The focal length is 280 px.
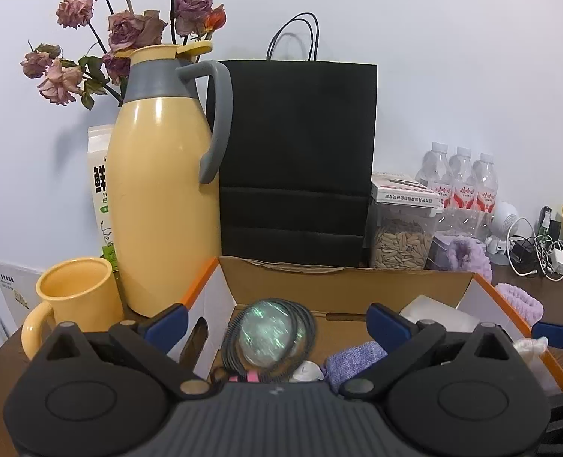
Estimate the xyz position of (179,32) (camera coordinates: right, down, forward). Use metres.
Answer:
(-0.132, -0.259, 0.283)

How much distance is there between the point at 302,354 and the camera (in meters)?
0.233

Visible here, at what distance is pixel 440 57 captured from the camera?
41.6cm

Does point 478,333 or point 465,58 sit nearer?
point 478,333

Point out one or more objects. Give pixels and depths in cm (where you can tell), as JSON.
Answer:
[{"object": "yellow mug", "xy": [75, 301], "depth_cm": 20.4}, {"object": "coiled braided cable", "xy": [307, 333]}, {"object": "open cardboard box", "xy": [349, 282], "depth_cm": 30.8}, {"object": "crumpled iridescent plastic bag", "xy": [268, 333], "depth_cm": 23.6}, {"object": "yellow thermos jug", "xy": [163, 196], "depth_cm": 26.0}, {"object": "black paper bag", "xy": [296, 159], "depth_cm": 40.2}]

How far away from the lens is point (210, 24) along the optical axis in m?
0.240

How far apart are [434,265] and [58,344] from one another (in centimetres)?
49.8

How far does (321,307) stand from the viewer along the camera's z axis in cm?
32.3

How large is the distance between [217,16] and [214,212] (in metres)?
0.230

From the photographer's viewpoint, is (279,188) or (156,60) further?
(279,188)

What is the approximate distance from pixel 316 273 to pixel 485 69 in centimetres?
57.5

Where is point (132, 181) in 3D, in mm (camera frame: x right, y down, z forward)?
(-149, -48, 250)

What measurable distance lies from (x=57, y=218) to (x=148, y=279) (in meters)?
0.532

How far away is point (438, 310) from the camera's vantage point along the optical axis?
26.7cm

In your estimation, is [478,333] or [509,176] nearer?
[478,333]

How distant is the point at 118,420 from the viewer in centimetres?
4.0

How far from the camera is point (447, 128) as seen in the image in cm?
46.6

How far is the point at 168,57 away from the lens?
0.779ft
